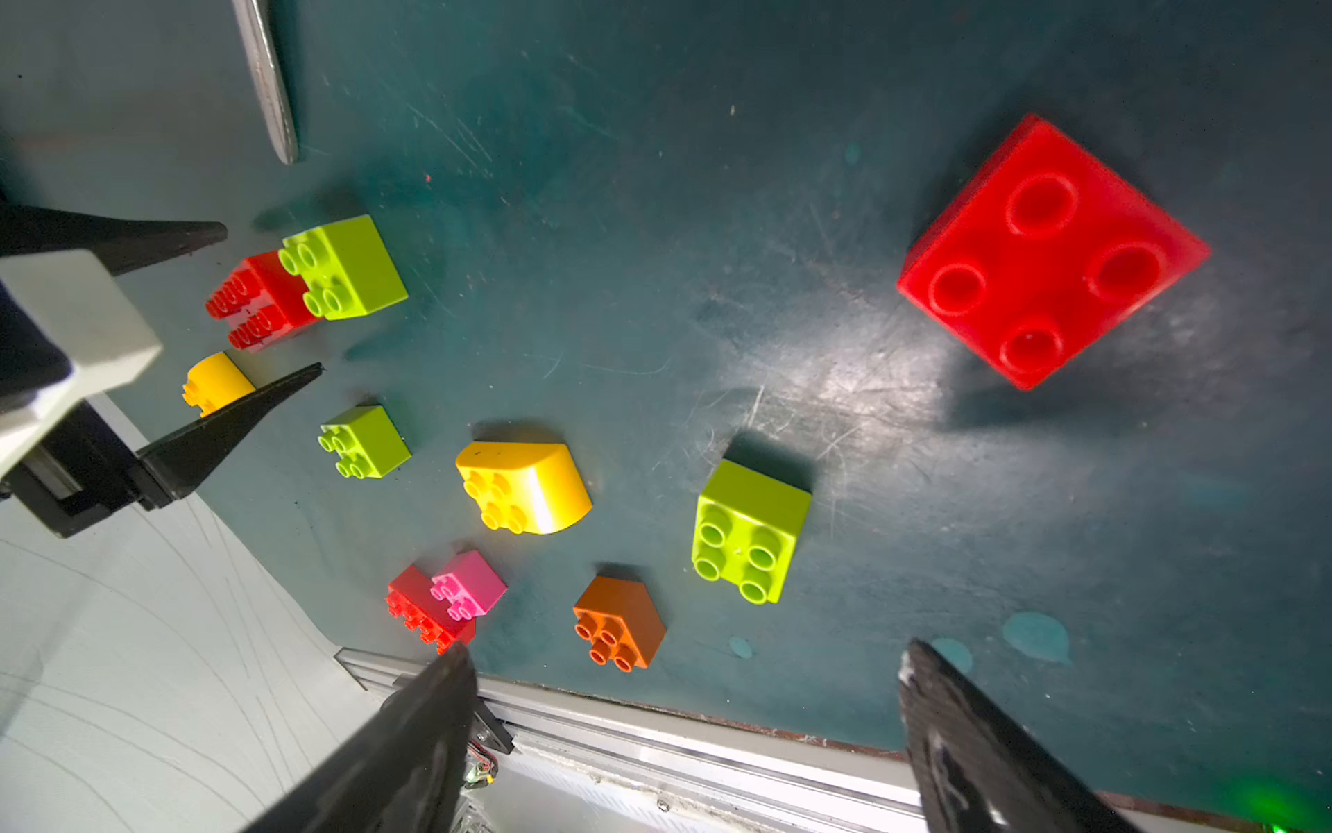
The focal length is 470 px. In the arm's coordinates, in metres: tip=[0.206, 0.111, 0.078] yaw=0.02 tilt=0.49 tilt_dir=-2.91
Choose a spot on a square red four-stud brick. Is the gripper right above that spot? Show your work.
Square red four-stud brick: at (1052, 252)
Spot straight below the gripper: (777, 481)
Gap right in the image ≈ 0.042 m
Gap up in the image ≈ 0.073 m
Image right, in the arm's axes = (cos(yaw), sin(yaw)) = (cos(0.02), sin(0.02)) = (1.000, 0.020)
Image up, in the arm's axes = (-sin(yaw), cos(yaw)) = (-0.020, 1.000)
Move = gap right × image right + gap up × image up = 0.042 × (1.000, 0.020) + 0.073 × (-0.020, 1.000) = (0.041, 0.074) m
Target = tip + move = (0.206, 0.111) + (0.041, 0.074) = (0.247, 0.185) m
Length of the move = √(0.041² + 0.074²) = 0.085 m
Lined up (within 0.02 m)? 0.085 ≥ 0.02, so no
